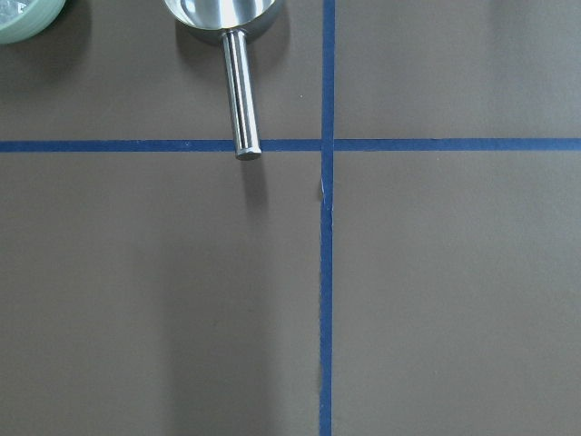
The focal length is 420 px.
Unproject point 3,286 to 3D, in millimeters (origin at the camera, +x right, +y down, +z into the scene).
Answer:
(-248, 60, 359)

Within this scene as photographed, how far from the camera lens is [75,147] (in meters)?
0.359

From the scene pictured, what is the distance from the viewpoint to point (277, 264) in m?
0.348

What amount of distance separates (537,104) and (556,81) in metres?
0.024

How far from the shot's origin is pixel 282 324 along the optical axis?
347mm

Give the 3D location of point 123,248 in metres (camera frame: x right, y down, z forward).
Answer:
(-0.143, 0.027, 0.355)

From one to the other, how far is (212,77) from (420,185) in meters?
0.195

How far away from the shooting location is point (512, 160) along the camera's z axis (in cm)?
34.1

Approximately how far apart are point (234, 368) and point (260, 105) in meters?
0.220

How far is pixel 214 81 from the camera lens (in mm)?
354

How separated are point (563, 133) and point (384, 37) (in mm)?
165

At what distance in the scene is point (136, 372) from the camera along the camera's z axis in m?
0.352

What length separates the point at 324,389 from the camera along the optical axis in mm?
344

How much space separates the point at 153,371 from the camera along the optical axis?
13.84 inches

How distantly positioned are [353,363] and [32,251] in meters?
0.288

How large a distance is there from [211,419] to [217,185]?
0.637 ft

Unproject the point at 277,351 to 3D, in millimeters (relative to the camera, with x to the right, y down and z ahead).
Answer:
(-12, 111, 347)

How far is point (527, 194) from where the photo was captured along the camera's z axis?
34.0cm
